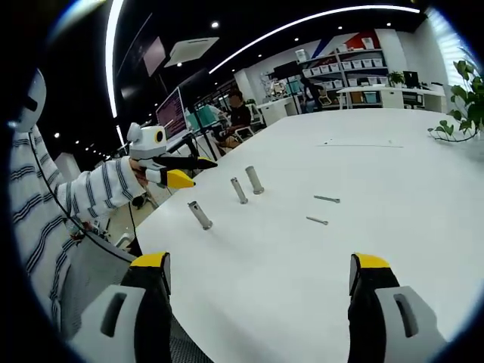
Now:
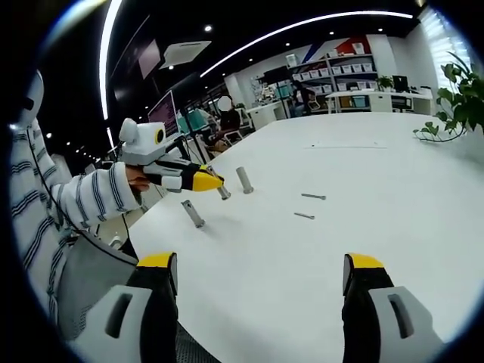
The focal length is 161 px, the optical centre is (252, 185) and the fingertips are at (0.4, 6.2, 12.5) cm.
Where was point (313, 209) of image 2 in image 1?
[326, 212]
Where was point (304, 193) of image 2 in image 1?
[317, 195]
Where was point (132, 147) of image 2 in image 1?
[136, 145]
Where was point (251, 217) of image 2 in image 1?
[260, 219]
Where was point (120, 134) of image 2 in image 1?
[128, 135]
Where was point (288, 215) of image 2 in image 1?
[299, 217]
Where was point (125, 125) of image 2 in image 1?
[131, 127]
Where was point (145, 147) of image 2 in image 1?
[146, 145]
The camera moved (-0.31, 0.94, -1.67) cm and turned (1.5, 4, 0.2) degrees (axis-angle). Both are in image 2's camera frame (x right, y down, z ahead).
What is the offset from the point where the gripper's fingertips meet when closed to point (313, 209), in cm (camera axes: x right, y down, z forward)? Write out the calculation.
Same point in image 1: (326, 212)
Lens distortion: small
Corrected for the turn = (326, 212) rotated by (-1.5, -4, -0.2) degrees = (313, 215)
Disparity in y = 215 − 209 = 6 px, too small to triangulate
Estimated depth ≈ 27.1 cm
Right of the camera ≈ 10.8 cm
Down from the camera ≈ 4.3 cm
Offset = (right, down, depth) − fingertips = (10.8, 4.3, 27.1) − (0.4, 6.2, 12.5) = (10.4, -1.9, 14.6) cm
If I closed now, would that point be between the fingertips? no
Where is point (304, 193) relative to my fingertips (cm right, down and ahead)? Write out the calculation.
Same point in image 1: (317, 195)
Lens distortion: small
Corrected for the turn = (317, 195) rotated by (-1.5, -4, -0.2) degrees = (304, 199)
Disparity in y = 199 − 193 = 6 px, too small to triangulate
Estimated depth ≈ 31.8 cm
Right of the camera ≈ 10.6 cm
Down from the camera ≈ 1.6 cm
Offset = (right, down, depth) − fingertips = (10.6, 1.6, 31.8) − (0.4, 6.2, 12.5) = (10.2, -4.6, 19.3) cm
If I closed now, would that point be between the fingertips? no
